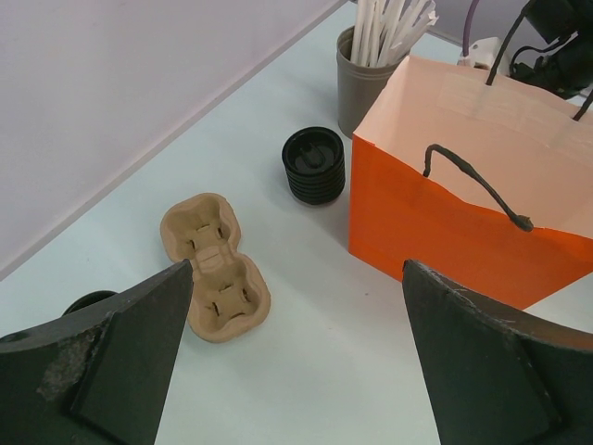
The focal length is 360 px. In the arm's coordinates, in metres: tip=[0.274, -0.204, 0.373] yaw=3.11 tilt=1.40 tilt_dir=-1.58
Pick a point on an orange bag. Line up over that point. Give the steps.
Orange bag: pixel (517, 133)
Where the gripper would land: (331, 377)
Error right in the image ≈ 0.196 m
Error up in the image ≈ 0.187 m
Image right, in the arm's axes = (cos(yaw), sin(yaw)) = (cos(3.11), sin(3.11)) = (-1.000, 0.032)
Image up, in the arm's axes = (-sin(yaw), cos(yaw)) = (-0.032, -1.000)
Move = error right × image right + error up × image up = 0.196 × (-1.000, 0.032) + 0.187 × (-0.032, -1.000) = (-0.202, -0.181) m
Goal = tip + move = (0.274, -0.204) + (-0.202, -0.181) = (0.072, -0.385) m
Distance to move = √((-0.202)² + (-0.181)²) = 0.271 m
Lined up to begin with (within 0.02 m)? 0.271 ≥ 0.02, so no
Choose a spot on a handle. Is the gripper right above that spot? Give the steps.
Handle: pixel (522, 222)
Where the gripper would land: (331, 377)
Error right in the image ≈ 0.141 m
Error up in the image ≈ 0.061 m
Image right, in the arm's axes = (cos(yaw), sin(yaw)) = (cos(3.11), sin(3.11)) = (-1.000, 0.032)
Image up, in the arm's axes = (-sin(yaw), cos(yaw)) = (-0.032, -1.000)
Move = error right × image right + error up × image up = 0.141 × (-1.000, 0.032) + 0.061 × (-0.032, -1.000) = (-0.143, -0.056) m
Goal = tip + move = (0.274, -0.204) + (-0.143, -0.056) = (0.131, -0.260) m
Distance to move = √((-0.143)² + (-0.056)²) = 0.154 m
Lined up (within 0.02 m)? 0.154 ≥ 0.02, so no
